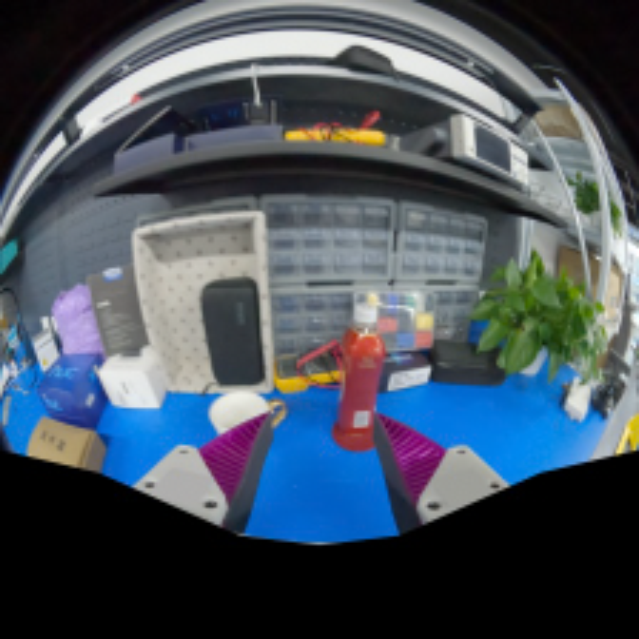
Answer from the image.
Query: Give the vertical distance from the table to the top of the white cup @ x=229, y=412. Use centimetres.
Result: It reaches 8.6 centimeters.
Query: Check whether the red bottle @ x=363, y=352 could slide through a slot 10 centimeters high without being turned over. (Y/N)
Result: N
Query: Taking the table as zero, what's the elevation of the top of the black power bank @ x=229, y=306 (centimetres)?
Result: It reaches 23.0 centimeters.
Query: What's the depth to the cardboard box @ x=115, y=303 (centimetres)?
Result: About 40.0 centimeters from the camera.
